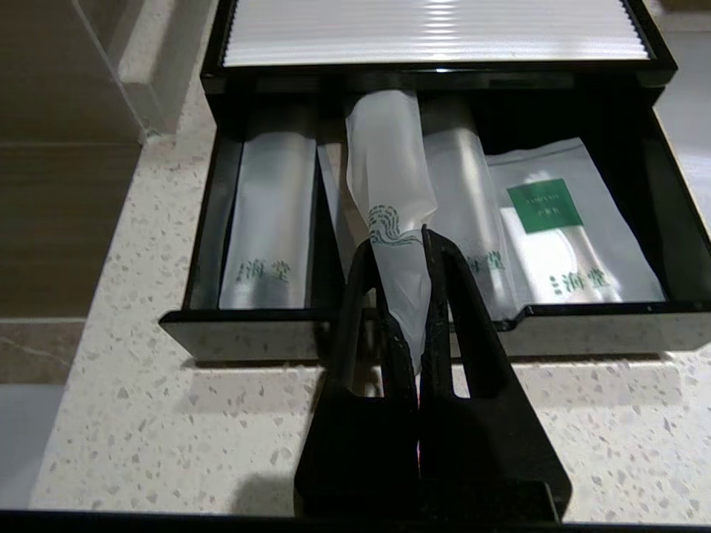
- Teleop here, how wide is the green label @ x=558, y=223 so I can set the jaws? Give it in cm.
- 2.8 cm.
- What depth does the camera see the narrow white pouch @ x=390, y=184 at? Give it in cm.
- 15.4 cm.
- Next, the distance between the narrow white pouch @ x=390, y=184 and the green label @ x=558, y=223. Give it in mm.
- 107 mm.
